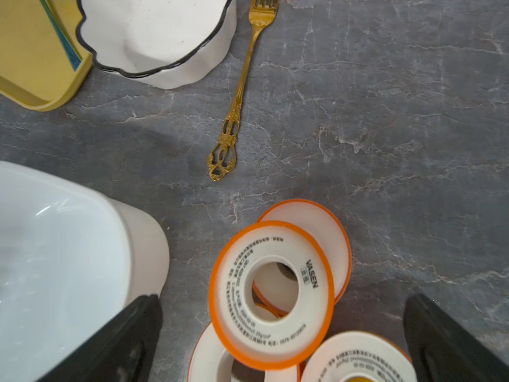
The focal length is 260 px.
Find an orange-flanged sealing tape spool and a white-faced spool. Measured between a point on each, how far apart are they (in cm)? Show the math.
Orange-flanged sealing tape spool: at (270, 345), depth ≈ 13.3 cm
White-faced spool: at (356, 362), depth ≈ 14.1 cm
Offset across the image ≈ 4.9 cm
Depth offset = 14.1 - 13.3 = 0.8 cm
Straight-line distance = sqrt(offset across the image^2 + depth offset^2) = sqrt(4.9^2 + 0.8^2) = 5.0 cm
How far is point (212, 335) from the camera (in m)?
0.166
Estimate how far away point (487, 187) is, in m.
0.189
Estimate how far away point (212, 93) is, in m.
0.236
